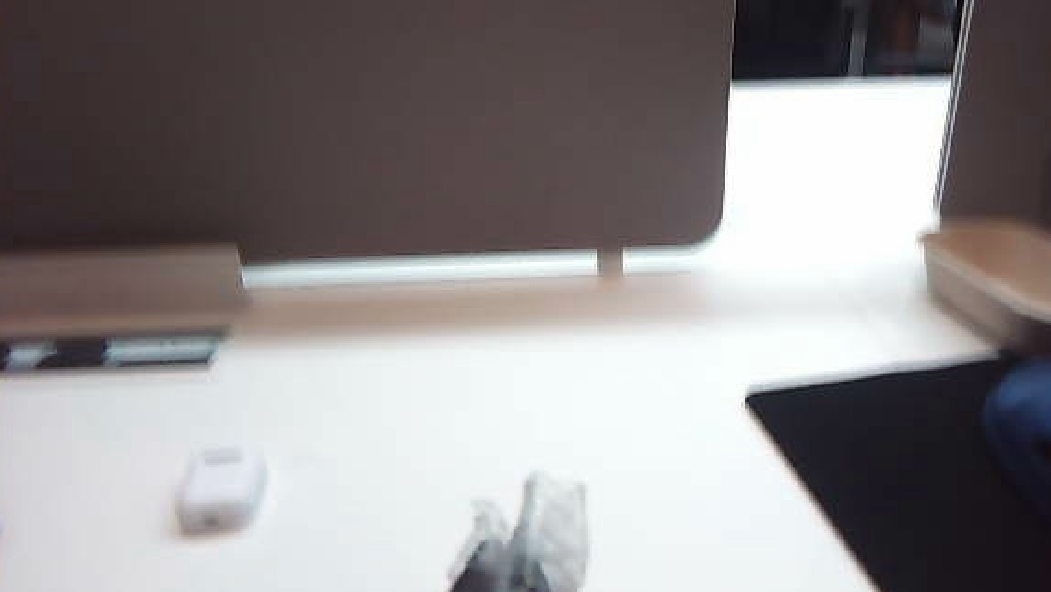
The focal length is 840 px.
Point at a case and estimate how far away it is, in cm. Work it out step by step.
Pixel: (222, 485)
Edges: (222, 449), (222, 533)
Span in the image = 533 - 449 = 84 px
Actual span ~ 5.1 cm
Distance from the camera = focal length * actual span / span in the image = 840 * 5.1 / 84 = 51.0 cm
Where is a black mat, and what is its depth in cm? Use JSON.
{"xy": [906, 474], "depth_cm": 51.2}
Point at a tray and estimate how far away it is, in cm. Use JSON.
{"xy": [1035, 283], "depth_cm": 72.3}
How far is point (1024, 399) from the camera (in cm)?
51.5
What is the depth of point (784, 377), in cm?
61.8
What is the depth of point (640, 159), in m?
0.733
